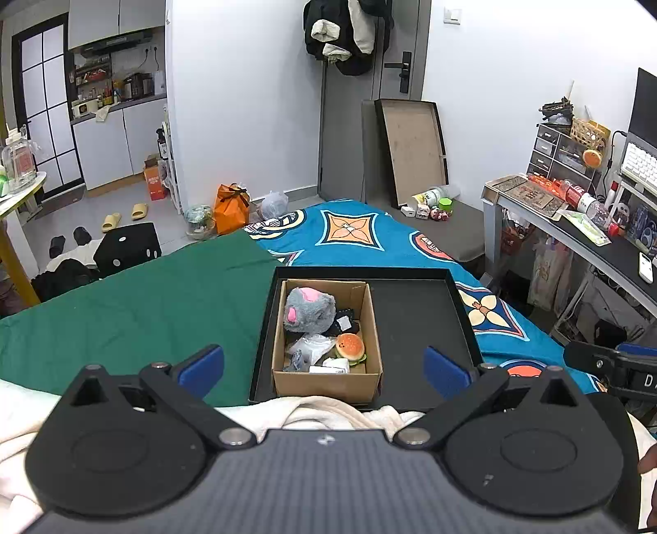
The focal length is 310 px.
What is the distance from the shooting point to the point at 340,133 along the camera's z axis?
5.372ft

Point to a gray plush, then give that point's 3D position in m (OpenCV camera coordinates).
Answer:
(308, 314), at (-0.024, 0.063, 0.464)

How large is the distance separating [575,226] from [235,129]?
1.575 meters

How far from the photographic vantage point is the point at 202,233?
151.4cm

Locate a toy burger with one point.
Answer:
(350, 347)

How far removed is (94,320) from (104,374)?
65.2 centimetres

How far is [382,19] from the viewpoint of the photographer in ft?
3.272

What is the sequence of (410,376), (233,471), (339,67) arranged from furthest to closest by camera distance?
1. (339,67)
2. (410,376)
3. (233,471)

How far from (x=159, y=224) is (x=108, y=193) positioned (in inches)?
39.19

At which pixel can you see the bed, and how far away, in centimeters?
[136,296], 60.8 centimeters

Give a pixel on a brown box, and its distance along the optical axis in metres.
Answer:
[329,382], 0.380 metres

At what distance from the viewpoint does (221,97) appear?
1331 mm

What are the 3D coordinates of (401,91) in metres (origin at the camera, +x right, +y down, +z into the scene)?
(0.343, -0.811, 1.158)

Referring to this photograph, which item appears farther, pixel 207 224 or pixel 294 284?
pixel 207 224

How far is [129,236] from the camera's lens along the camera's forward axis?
117.7 centimetres

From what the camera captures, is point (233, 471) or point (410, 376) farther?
point (410, 376)

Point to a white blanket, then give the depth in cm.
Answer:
(320,413), 36.1 cm

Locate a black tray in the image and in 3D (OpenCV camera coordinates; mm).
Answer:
(415,312), at (182, 79, 592)

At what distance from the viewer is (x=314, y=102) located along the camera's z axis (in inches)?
63.84

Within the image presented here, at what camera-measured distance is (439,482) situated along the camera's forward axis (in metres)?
0.044

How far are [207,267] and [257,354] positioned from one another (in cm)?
31.9

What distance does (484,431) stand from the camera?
55 millimetres

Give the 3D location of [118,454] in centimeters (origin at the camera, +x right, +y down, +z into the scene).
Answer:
(-4.3, 3.8, 4.4)
